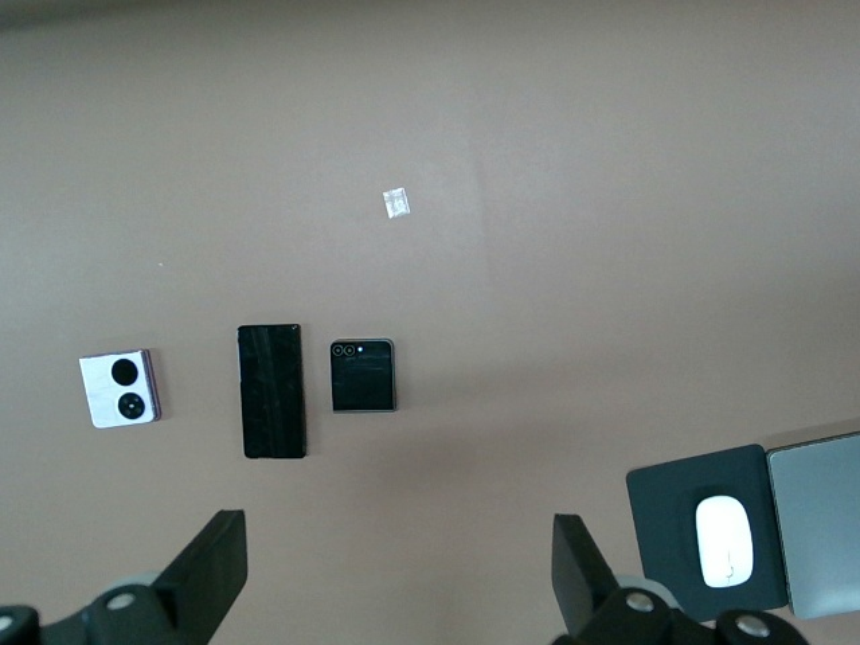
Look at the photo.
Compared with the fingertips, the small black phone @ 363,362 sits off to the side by 7.2 centimetres to the left.
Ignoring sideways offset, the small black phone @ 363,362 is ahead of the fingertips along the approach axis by 43.4 centimetres.
